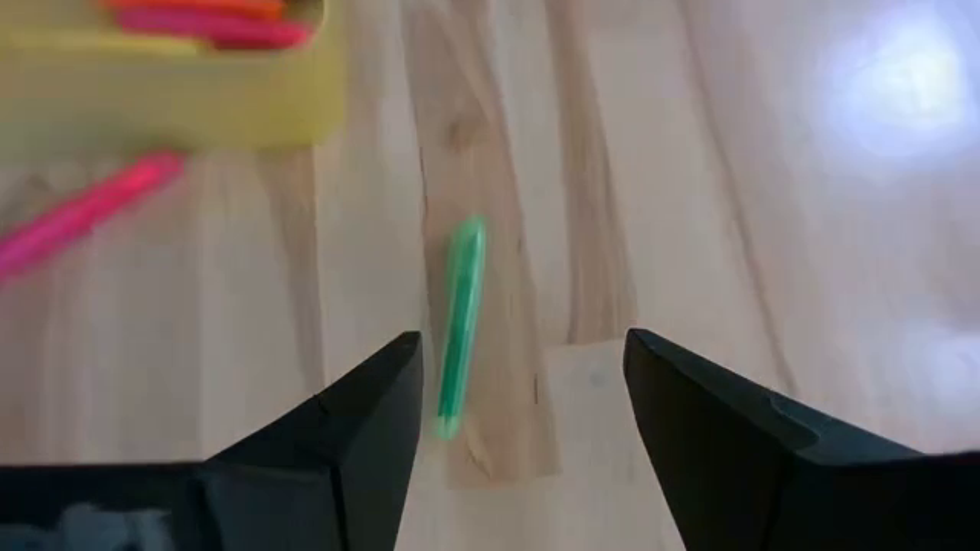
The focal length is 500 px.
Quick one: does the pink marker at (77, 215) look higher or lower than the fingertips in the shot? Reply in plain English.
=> In the shot, the pink marker at (77, 215) appears higher than the fingertips.
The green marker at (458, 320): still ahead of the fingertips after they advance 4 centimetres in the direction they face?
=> Yes
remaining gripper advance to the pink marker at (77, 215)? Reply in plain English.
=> The axial distance from the jaws to the pink marker at (77, 215) is 9.9 centimetres.
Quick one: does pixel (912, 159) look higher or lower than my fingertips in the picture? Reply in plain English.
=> In the picture, pixel (912, 159) appears higher than the fingertips.
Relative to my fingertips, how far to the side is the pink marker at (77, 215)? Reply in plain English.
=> The lateral shift required before the jaws line up with the pink marker at (77, 215) is 17.6 centimetres to the left.
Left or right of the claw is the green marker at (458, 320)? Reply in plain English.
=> Aligning the TCP with the green marker at (458, 320) requires a shift to the left.
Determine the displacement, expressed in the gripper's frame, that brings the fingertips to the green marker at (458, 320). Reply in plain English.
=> The hand-frame displacement from the fingertips to the green marker at (458, 320) is 2.2 centimetres to the left, 3.3 centimetres down and 8.6 centimetres forward.
